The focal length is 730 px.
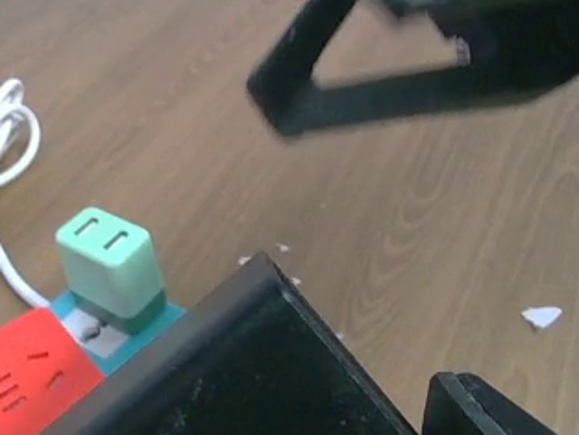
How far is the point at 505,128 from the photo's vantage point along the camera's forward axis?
1.588 ft

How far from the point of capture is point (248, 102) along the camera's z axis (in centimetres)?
52.7

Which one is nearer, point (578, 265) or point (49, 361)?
point (49, 361)

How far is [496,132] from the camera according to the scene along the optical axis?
0.481 m

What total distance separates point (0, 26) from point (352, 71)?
0.356 m

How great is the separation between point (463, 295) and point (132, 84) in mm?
315

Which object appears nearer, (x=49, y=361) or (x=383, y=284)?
(x=49, y=361)

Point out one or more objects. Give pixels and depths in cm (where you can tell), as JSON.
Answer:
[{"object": "teal power strip", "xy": [154, 328]}, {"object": "mint-green plug", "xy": [110, 261], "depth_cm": 29.5}]

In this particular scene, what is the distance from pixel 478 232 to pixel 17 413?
0.885 ft

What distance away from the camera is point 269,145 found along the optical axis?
1.590 feet

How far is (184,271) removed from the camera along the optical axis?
1.298 ft

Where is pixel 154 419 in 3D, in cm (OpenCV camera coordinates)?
(-1.4, 2.1, 7.5)

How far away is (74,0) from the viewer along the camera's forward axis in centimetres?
70.5

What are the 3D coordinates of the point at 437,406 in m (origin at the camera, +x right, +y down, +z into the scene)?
(0.017, 0.022, 0.091)

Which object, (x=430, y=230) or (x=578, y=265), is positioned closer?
(x=578, y=265)

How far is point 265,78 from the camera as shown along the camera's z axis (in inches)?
6.25

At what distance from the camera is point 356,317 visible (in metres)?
0.366

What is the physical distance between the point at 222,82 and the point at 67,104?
0.401 ft
